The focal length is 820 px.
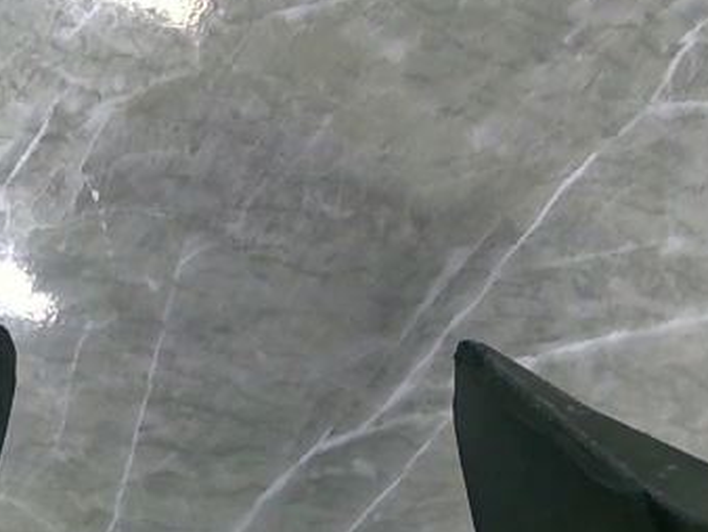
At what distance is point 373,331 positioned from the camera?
0.846 feet

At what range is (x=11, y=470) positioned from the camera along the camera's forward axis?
24.1 centimetres

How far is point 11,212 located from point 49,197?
1.1 centimetres

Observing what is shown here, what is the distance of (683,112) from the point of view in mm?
265

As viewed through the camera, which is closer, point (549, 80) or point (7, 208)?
point (7, 208)

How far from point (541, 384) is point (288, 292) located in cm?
13.5

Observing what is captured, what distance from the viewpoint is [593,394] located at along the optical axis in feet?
0.921

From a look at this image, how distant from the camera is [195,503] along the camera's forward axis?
25.7 centimetres

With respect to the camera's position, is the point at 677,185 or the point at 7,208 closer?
the point at 7,208

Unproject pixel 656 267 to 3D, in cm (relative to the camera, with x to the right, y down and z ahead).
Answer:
(9.6, 0.0, 27.5)

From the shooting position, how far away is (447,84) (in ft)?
0.804

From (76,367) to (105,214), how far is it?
4.7cm

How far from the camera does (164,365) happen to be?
0.245 meters

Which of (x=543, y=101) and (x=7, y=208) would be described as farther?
(x=543, y=101)

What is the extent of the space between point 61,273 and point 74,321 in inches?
0.59

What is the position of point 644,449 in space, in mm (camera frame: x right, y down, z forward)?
(33, 21, 99)

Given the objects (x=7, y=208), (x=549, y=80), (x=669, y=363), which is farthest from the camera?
(x=669, y=363)

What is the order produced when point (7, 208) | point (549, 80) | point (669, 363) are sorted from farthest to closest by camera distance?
point (669, 363), point (549, 80), point (7, 208)

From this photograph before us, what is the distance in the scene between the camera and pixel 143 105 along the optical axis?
22.6 cm

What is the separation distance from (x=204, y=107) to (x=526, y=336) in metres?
0.125

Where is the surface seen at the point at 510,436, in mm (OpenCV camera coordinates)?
(22, 24, 119)

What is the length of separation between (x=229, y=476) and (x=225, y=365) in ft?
0.122

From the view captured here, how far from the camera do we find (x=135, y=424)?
24.7cm
